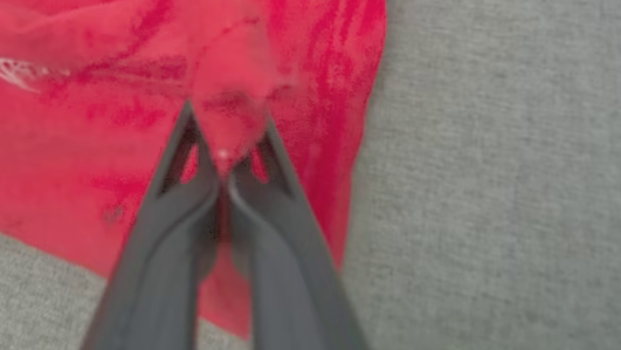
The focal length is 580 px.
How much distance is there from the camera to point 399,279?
0.571 feet

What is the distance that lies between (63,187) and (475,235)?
0.403ft

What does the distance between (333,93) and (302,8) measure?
33 mm

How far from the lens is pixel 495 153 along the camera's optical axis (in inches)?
7.23

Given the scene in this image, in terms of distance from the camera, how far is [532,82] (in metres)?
0.191

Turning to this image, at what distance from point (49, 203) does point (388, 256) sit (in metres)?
0.104

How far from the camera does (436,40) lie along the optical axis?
0.638 ft

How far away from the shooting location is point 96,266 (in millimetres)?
170

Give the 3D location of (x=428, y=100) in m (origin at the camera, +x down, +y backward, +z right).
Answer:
(-0.024, -0.188, 0.037)

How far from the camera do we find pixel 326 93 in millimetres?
181

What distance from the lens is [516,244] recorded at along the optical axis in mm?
177

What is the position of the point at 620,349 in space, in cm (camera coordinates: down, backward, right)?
(4.4, -17.0, 7.9)

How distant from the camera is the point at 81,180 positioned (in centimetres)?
17.0

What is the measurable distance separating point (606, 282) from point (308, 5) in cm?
11.7

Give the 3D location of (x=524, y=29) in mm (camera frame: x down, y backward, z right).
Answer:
(-49, -196, 70)

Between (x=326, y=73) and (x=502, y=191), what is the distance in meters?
0.062

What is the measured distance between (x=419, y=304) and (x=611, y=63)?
0.098m

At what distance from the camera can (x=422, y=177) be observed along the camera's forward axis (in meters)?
0.181
